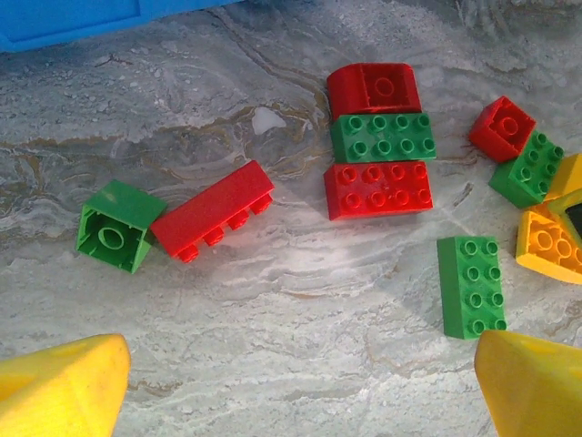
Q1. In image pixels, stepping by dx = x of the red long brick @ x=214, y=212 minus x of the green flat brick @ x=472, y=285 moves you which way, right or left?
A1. left

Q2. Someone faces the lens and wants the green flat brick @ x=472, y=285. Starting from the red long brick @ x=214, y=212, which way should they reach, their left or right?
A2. left

